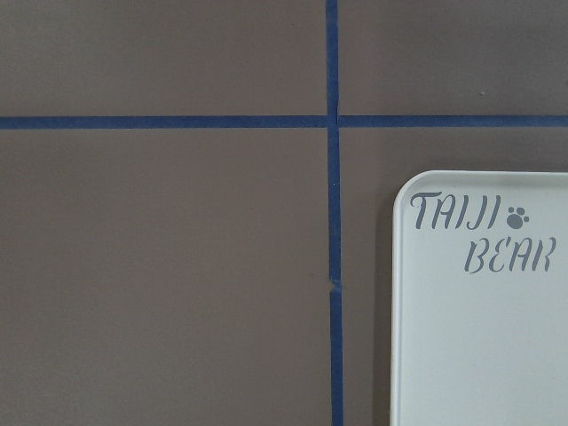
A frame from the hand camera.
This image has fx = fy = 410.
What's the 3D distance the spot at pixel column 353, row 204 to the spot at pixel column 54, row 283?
25.0 cm
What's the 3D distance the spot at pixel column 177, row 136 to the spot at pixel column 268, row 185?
8.3 cm
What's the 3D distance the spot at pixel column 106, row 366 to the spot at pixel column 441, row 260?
28.9 cm
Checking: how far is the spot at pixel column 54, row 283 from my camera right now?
33.0 cm
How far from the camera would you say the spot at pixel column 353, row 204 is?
34.4 cm
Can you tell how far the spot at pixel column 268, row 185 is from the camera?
33.9 cm
